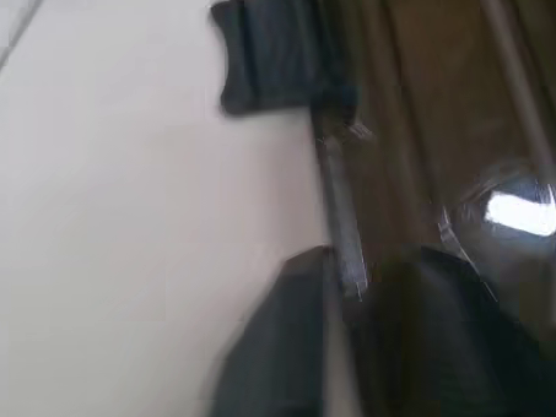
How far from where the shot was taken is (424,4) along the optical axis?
0.389ft

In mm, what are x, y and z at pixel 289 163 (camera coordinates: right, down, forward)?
(3, -11, 116)

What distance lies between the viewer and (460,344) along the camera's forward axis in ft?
0.211

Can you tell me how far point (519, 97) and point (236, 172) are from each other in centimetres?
6.9

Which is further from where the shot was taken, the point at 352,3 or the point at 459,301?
the point at 352,3

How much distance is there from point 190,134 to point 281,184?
0.027 metres

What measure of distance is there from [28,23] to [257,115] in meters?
0.072

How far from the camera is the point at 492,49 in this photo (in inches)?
4.40

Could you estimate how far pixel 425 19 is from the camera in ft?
0.386

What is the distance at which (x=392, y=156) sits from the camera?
0.108 meters

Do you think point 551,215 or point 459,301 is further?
point 551,215

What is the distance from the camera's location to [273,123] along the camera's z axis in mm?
119

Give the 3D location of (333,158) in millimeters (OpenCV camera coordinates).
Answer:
(13, -11, 112)

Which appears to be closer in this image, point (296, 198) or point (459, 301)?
point (459, 301)

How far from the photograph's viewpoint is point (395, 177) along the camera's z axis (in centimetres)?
10.7

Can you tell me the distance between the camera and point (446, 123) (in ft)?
0.356

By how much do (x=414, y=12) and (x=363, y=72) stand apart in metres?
0.021

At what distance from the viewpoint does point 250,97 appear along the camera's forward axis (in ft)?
0.394

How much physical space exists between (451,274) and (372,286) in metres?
0.018

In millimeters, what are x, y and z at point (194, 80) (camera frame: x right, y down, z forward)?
(-21, -33, 129)

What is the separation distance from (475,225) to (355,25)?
58mm
